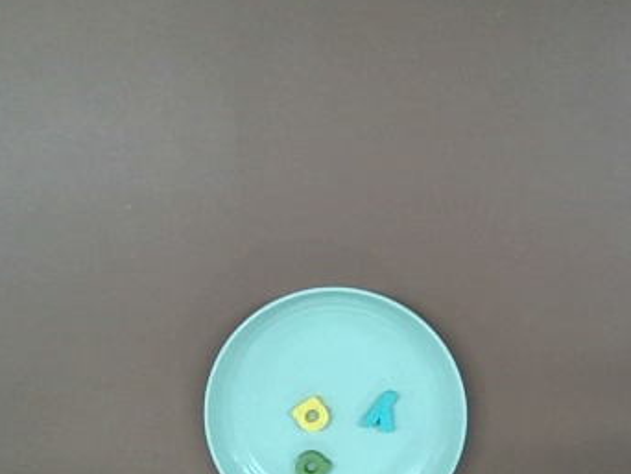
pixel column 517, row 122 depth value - 20.9in
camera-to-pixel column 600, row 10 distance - 20.6in
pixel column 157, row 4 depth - 21.8in
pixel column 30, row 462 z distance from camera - 22.7in
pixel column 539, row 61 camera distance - 20.8in
